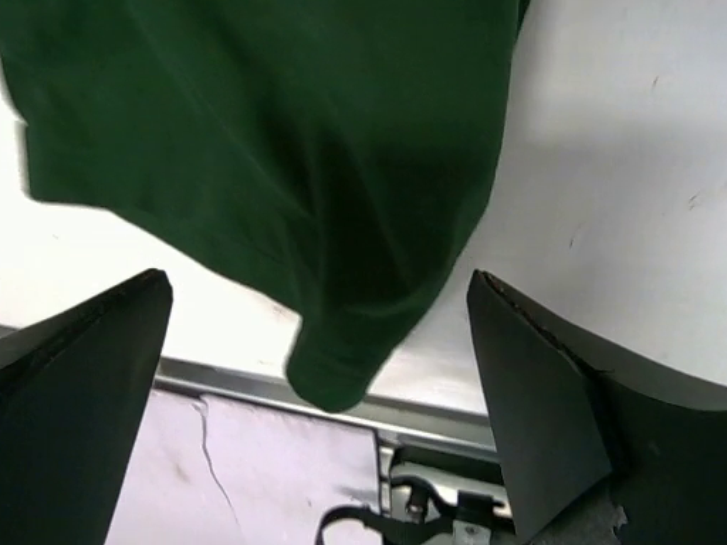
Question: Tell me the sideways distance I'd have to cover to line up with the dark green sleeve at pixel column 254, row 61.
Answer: 0.8 in to the left

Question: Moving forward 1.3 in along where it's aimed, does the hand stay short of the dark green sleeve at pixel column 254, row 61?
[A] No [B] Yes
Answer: B

